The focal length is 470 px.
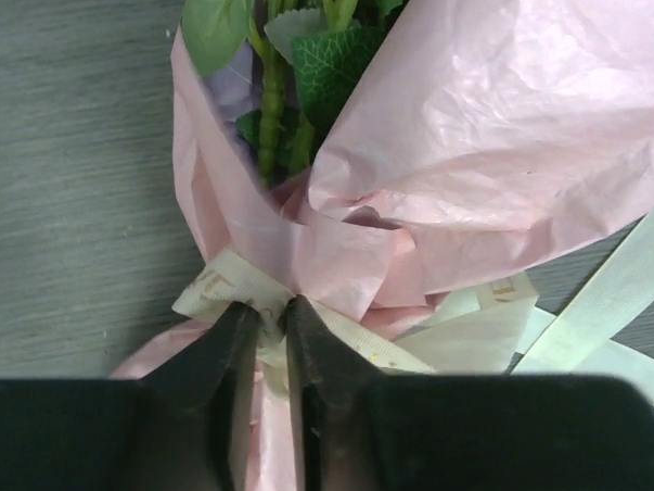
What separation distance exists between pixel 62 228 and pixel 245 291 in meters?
0.09

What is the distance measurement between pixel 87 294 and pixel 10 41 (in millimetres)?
93

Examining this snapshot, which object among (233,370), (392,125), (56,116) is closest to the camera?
(233,370)

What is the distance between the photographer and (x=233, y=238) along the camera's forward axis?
0.13 m

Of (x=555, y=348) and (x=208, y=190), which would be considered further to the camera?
(x=555, y=348)

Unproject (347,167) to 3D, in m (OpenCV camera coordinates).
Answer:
(0.005, -0.019, 0.116)

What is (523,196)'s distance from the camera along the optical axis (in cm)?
12.1

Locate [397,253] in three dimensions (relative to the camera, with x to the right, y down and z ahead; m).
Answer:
(0.020, 0.002, 0.139)

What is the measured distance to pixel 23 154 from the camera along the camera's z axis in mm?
154

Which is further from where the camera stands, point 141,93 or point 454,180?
point 141,93

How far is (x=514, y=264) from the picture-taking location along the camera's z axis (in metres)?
0.13

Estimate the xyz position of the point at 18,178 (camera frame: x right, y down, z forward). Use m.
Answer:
(-0.110, -0.024, 0.156)

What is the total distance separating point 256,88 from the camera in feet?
0.48

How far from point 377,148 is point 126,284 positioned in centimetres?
12.0

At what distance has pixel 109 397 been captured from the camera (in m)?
0.03

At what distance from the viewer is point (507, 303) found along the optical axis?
17.3cm

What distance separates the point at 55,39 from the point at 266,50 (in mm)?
69

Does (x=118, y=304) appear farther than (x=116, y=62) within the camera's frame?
Yes

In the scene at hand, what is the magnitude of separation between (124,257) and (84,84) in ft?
0.21

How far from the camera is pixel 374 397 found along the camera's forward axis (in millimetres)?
35

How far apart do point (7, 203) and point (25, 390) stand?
0.16m

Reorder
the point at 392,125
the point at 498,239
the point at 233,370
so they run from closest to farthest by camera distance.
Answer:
the point at 233,370
the point at 392,125
the point at 498,239

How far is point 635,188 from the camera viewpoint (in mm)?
115
